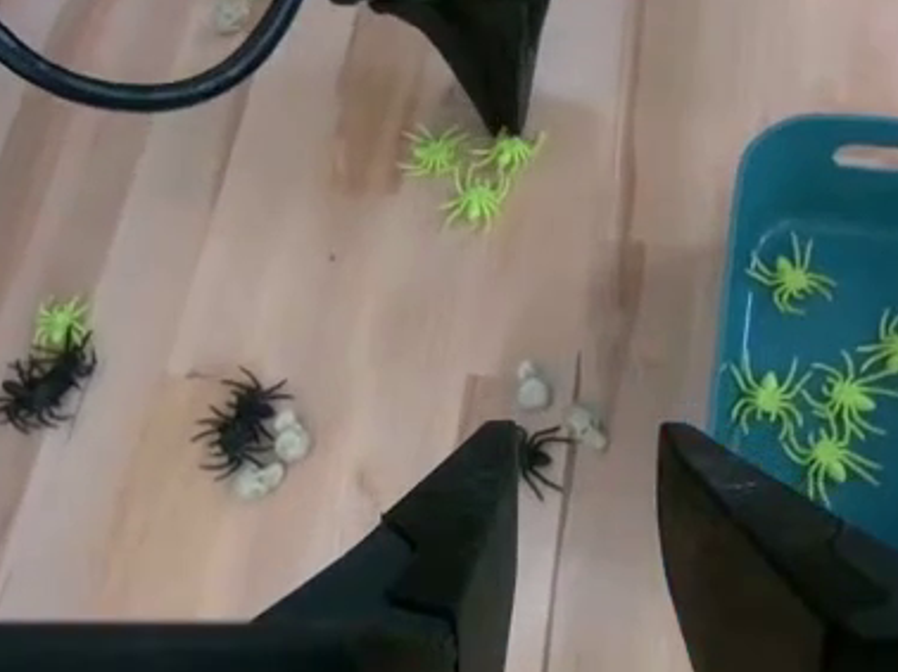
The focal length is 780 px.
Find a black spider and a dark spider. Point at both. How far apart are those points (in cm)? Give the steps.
Black spider: pixel (236, 435), depth ≈ 31.0 cm
Dark spider: pixel (51, 373), depth ≈ 33.1 cm
Difference across the image ≈ 9.2 cm
Depth difference = 33.1 - 31.0 = 2.1 cm
Straight-line distance = √(difference across the image² + depth difference²) = √(9.2² + 2.1²) = 9.4 cm
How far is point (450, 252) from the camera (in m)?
0.332
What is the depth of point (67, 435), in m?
0.322
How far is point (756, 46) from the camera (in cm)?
35.1
